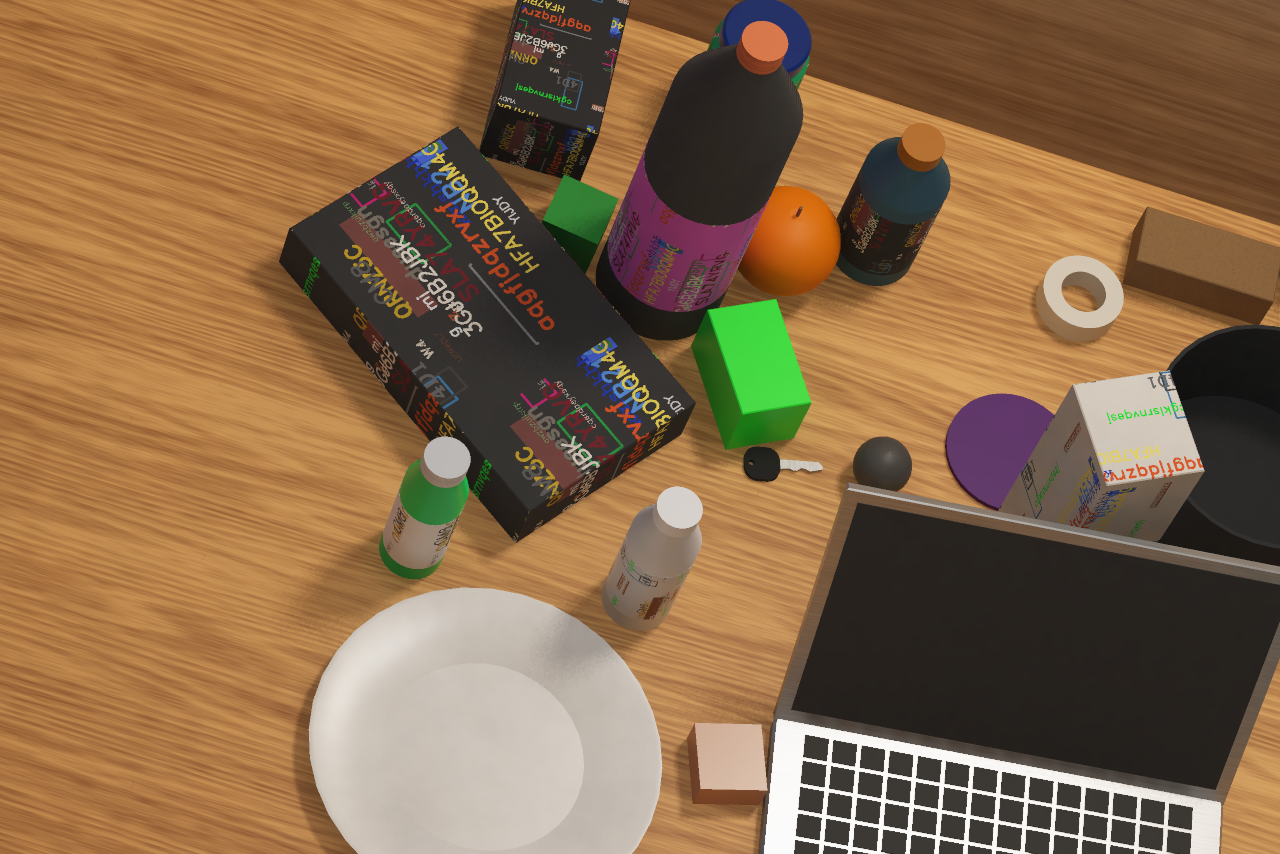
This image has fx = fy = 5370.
Give the depth of the box at pixel (486, 331) relative to the camera.
1: 659 cm 2: 355 cm
2
Give me the range from the camera to the spot at (917, 602).
1: 234 cm 2: 344 cm
2
Could you estimate how far the plate at pixel (483, 732) is from the camera?
1: 345 cm 2: 217 cm 3: 137 cm
1
